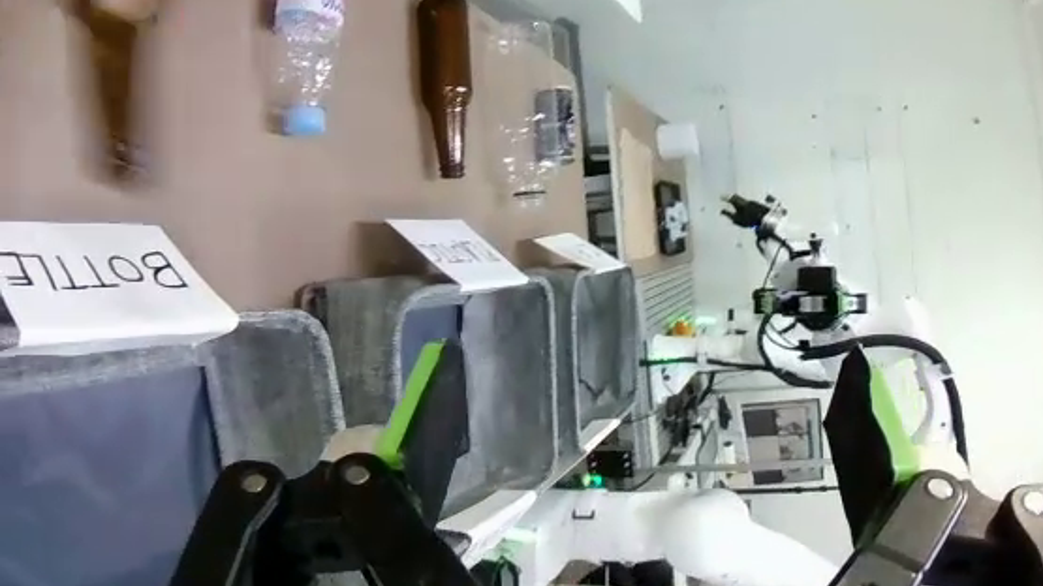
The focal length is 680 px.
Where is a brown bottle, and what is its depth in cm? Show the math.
Pixel: (444, 42)
Edges: (422, 86), (471, 84)
Size in the image = √((471 − 422)² + (86 − 84)²) = 49 px
Actual size ≈ 5.1 cm
Distance = focal length × actual size / size in the image = 680 × 5.1 / 49 = 70.8 cm
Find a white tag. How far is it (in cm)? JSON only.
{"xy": [470, 262], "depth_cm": 60.0}
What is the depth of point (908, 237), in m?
3.303
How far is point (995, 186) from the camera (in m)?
3.119
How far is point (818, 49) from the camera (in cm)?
350.2
